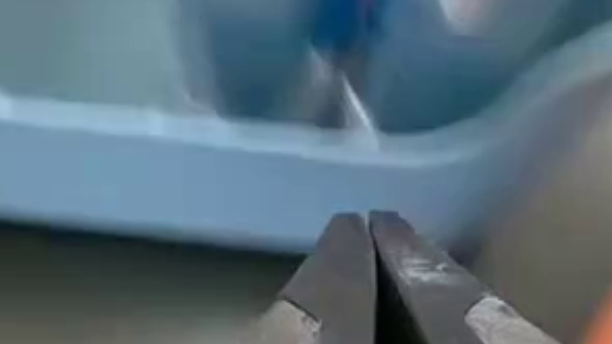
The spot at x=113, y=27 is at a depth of 262 mm.
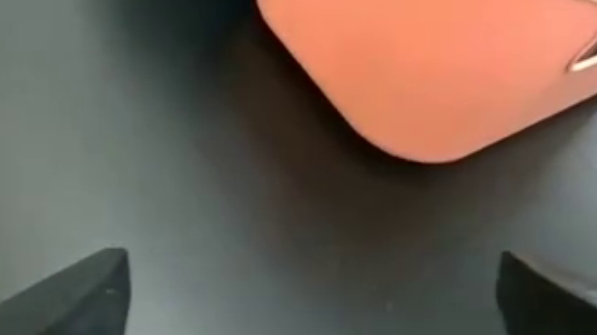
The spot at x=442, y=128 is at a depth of 263 mm.
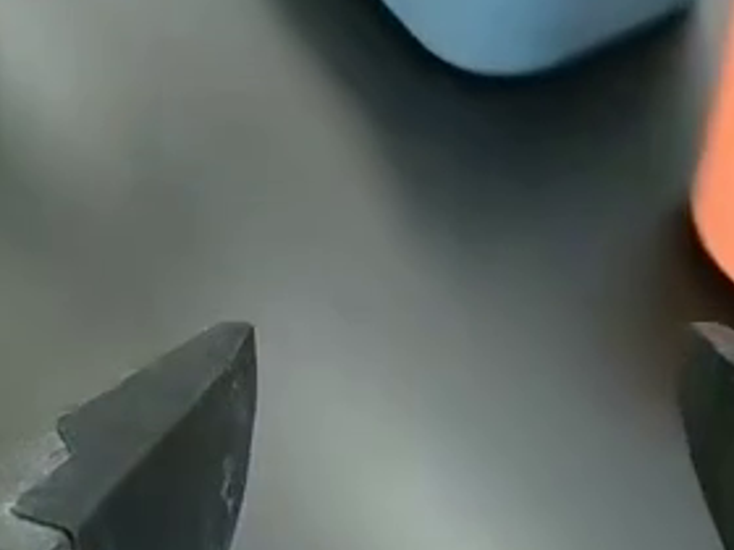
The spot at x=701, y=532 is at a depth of 262 mm.
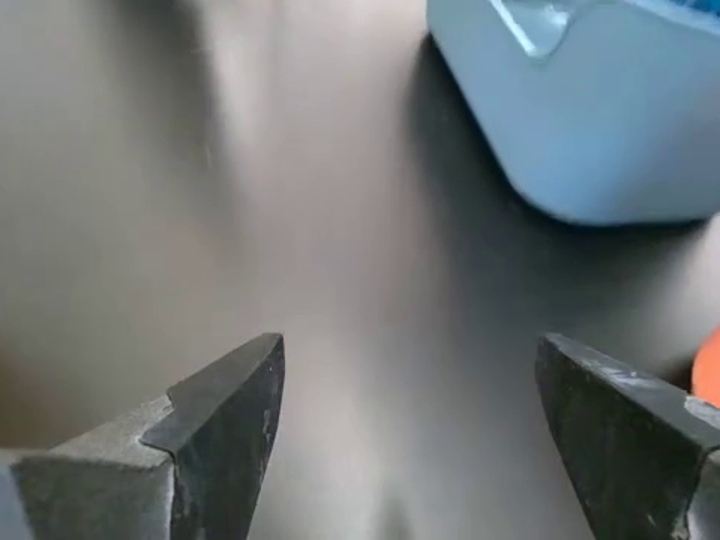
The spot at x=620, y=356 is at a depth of 225 mm.
